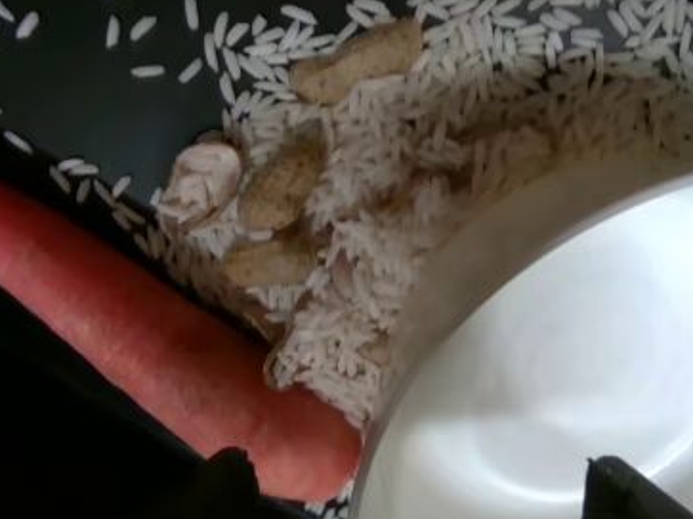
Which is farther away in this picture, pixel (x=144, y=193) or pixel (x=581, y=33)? pixel (x=144, y=193)
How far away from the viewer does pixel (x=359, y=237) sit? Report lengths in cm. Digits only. 13.1
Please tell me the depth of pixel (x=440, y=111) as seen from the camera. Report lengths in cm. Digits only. 12.7
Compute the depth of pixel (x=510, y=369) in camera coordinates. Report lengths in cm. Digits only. 14.1
